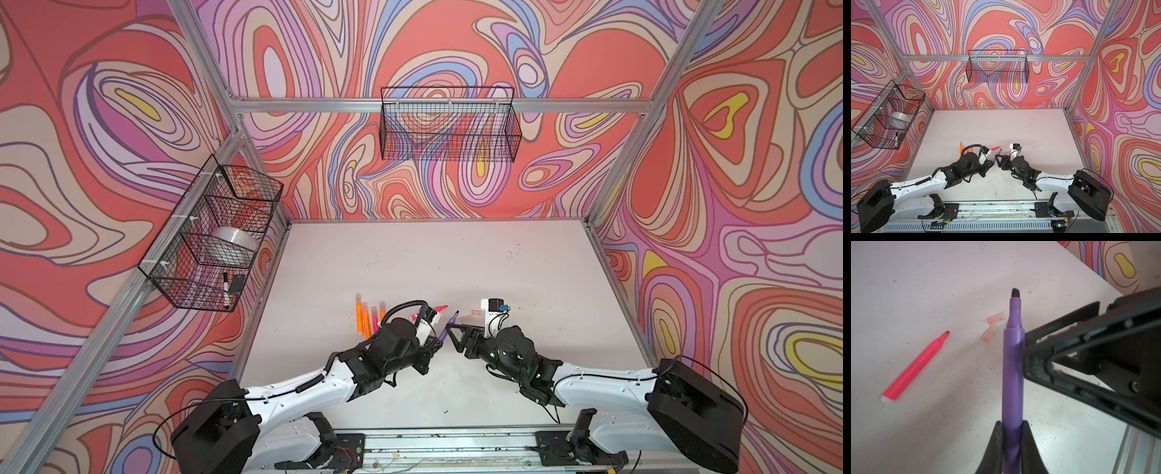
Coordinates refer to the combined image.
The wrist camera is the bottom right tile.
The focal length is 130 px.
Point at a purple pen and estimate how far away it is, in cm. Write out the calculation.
Pixel: (1012, 366)
Opposite edges: (1002, 381), (1023, 381)
Apparent span = 1023 - 1002 = 21 px
Actual span ~ 1.4 cm
Distance = focal length * actual span / apparent span = 130 * 1.4 / 21 = 8.7 cm
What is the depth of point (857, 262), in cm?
24.8
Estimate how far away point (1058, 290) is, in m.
0.37
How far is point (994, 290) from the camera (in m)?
0.30
